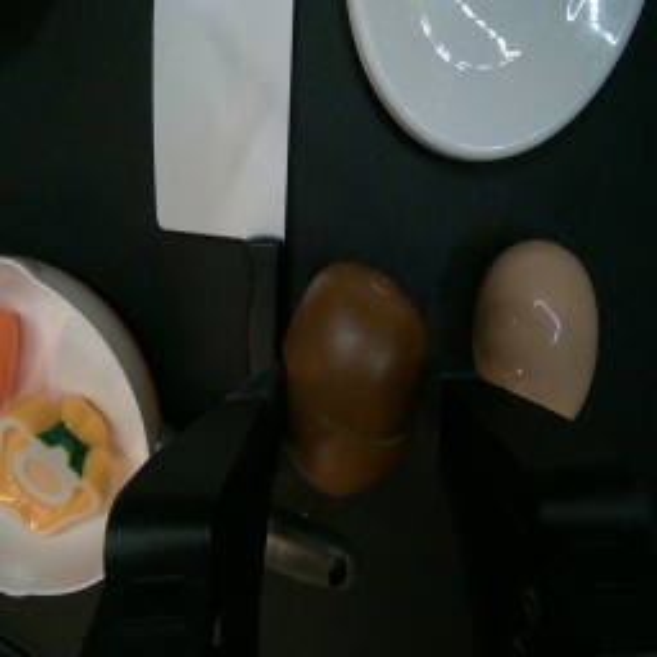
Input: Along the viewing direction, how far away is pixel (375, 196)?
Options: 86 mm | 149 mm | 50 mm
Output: 149 mm
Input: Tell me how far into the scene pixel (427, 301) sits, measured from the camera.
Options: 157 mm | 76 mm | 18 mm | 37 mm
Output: 157 mm
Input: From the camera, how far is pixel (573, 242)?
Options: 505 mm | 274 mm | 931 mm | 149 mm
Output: 149 mm
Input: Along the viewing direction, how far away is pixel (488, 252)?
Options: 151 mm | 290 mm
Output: 151 mm
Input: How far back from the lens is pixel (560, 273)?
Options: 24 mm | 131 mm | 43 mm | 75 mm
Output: 131 mm
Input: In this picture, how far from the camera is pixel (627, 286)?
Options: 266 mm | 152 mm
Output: 152 mm
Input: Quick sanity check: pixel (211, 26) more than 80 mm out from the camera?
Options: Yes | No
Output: Yes
